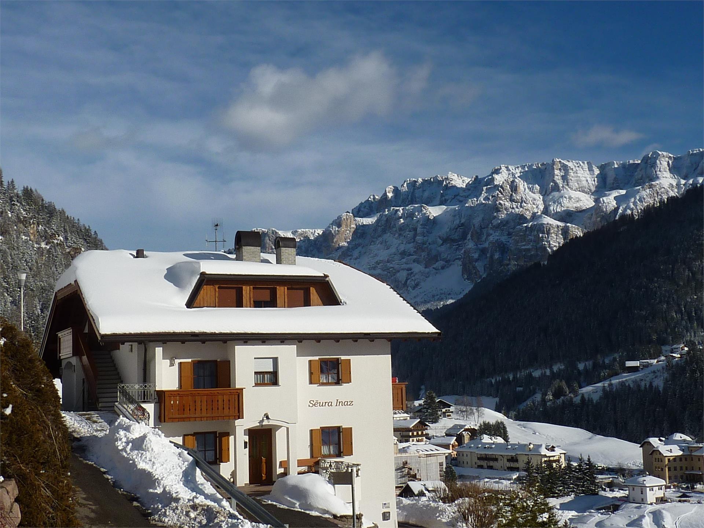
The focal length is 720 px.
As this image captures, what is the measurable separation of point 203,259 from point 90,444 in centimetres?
1181

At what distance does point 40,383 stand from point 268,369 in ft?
40.3

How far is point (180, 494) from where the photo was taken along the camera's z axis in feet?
48.9

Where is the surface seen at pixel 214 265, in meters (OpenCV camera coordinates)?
(-5.12, 0.05, 26.94)

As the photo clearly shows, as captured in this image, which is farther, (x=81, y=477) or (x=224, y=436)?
(x=224, y=436)

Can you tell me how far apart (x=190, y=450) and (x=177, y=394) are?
5844 mm

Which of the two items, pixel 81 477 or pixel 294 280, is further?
pixel 294 280

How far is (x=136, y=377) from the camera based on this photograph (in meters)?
24.4

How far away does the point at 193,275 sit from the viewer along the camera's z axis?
26609 mm

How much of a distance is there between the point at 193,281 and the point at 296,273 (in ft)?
12.7

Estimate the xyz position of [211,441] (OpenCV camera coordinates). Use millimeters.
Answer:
(-4674, 5905, 24000)

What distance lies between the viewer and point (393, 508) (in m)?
26.5

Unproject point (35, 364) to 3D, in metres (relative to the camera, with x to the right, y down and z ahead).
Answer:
(-5.60, 1.77, 12.77)

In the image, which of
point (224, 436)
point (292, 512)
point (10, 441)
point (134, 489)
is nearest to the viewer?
point (10, 441)

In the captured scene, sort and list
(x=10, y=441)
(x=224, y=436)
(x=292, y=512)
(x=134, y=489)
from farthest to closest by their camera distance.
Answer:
(x=224, y=436) > (x=292, y=512) > (x=134, y=489) > (x=10, y=441)

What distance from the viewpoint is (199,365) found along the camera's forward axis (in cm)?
2430

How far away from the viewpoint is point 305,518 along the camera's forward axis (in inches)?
777

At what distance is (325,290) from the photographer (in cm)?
2852

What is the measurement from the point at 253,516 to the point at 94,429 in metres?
7.33

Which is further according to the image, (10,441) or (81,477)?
(81,477)

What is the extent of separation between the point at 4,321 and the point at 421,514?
74.4 feet

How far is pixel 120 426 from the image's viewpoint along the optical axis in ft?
59.2

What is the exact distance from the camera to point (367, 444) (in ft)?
87.2
